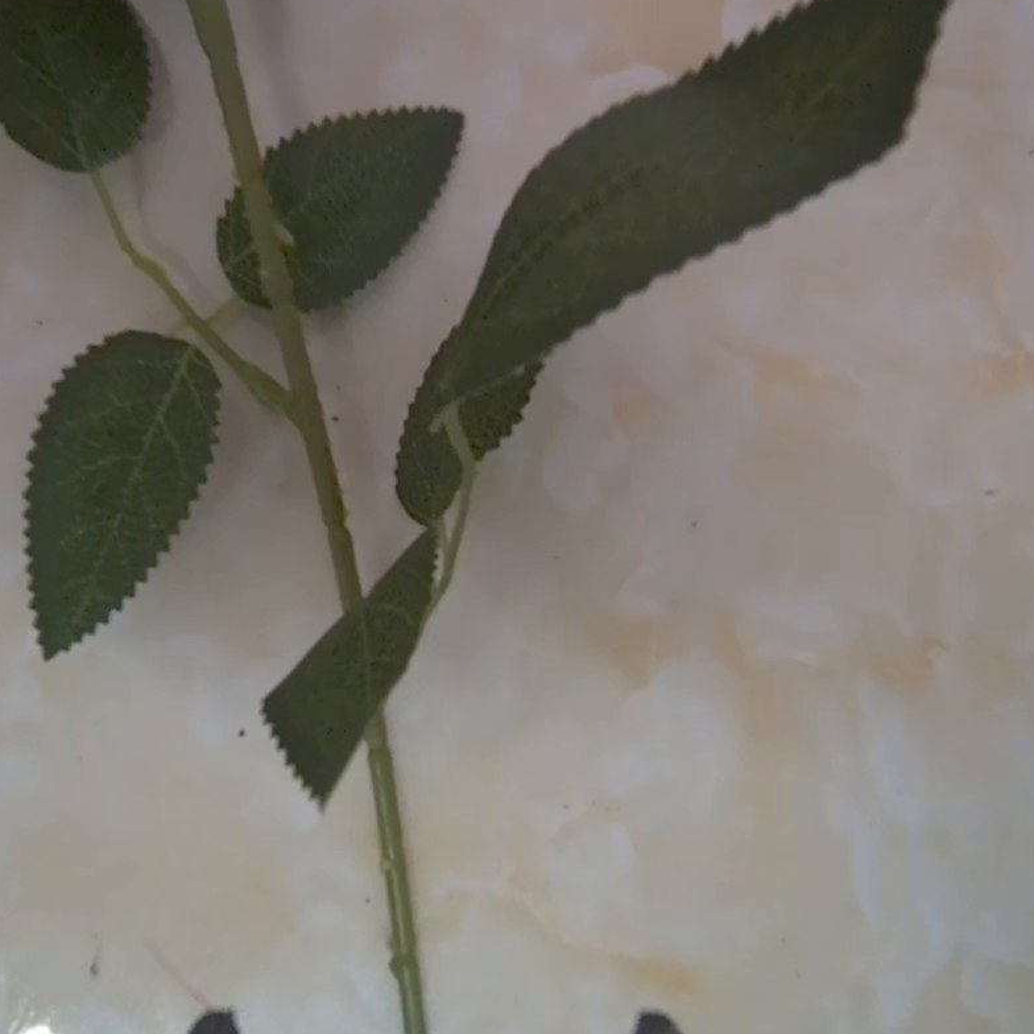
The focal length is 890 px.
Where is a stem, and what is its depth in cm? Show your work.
Pixel: (253, 376)
Edge pixels: (96, 196), (285, 414)
Span in pixels = √((285 − 96)² + (414 − 196)²) = 289 px
Physical span ≈ 4.6 cm
Depth = focal length × physical span / span in pixels = 890 × 4.6 / 289 = 14.2 cm
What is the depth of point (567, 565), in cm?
16.4
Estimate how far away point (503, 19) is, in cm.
16.0
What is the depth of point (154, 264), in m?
0.152
